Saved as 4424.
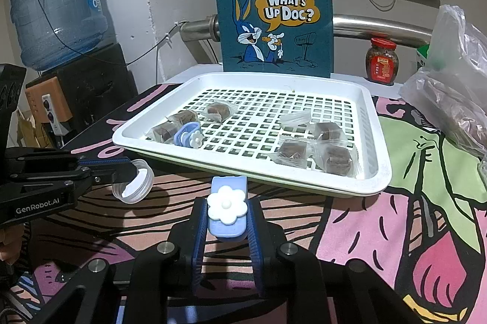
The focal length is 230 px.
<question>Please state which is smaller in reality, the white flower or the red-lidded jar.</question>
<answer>white flower</answer>
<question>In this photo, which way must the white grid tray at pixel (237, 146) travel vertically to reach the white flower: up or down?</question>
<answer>down</answer>
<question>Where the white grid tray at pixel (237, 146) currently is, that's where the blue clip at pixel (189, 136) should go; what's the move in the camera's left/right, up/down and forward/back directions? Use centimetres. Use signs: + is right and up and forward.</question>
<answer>[+5.4, -1.1, +0.6]</answer>
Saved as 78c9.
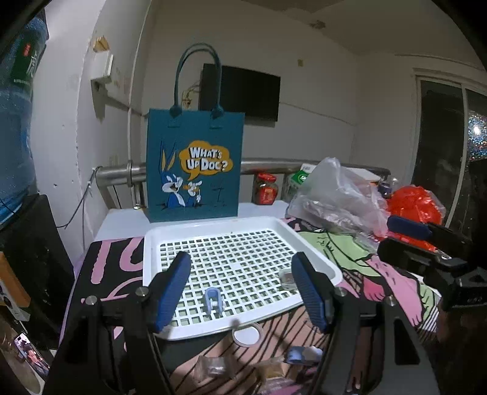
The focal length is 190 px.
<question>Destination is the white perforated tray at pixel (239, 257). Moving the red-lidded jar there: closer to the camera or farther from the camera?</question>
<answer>closer</answer>
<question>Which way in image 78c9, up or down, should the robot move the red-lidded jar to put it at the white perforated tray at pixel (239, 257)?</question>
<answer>down</answer>
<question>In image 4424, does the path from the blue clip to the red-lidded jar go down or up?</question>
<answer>up</answer>
